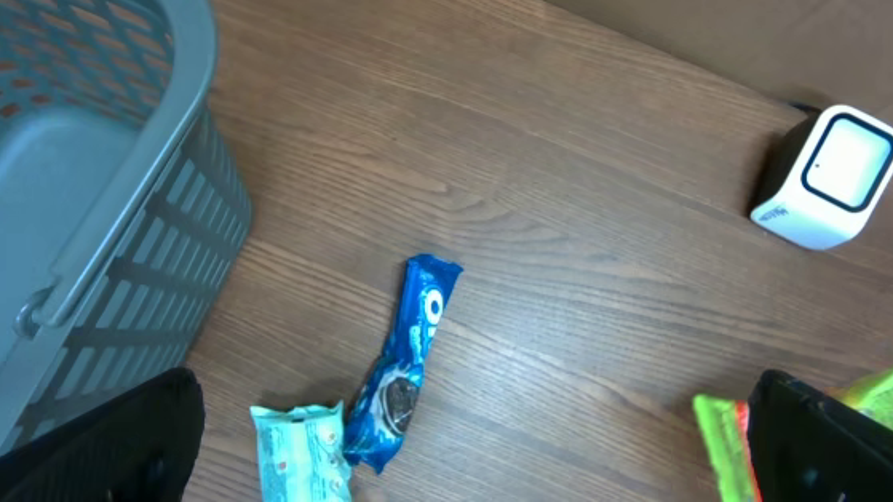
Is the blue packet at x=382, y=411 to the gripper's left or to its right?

Left

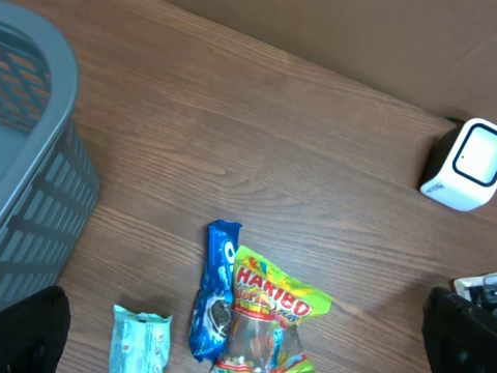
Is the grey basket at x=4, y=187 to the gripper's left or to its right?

Left

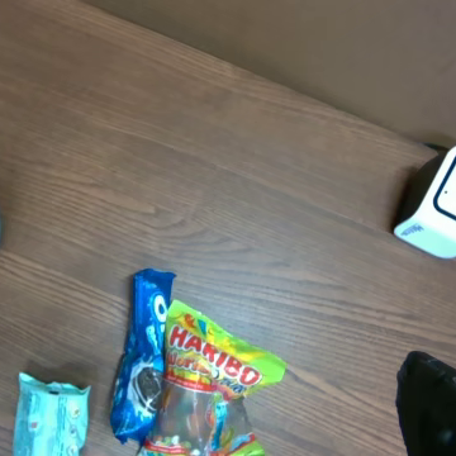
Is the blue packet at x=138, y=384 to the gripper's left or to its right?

Left

